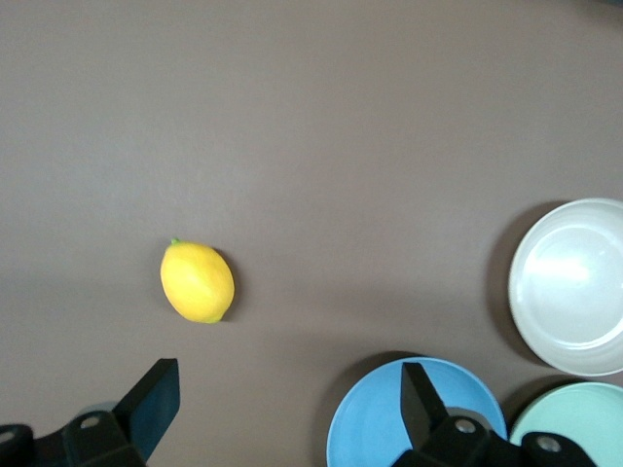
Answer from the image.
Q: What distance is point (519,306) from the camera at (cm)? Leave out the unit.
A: 42.3
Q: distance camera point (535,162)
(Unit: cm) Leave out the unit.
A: 43.9
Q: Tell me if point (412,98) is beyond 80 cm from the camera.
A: No.
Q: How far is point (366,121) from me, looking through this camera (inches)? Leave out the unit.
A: 16.7
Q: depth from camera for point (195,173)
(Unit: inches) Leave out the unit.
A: 16.2
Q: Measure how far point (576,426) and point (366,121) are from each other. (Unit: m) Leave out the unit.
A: 0.427
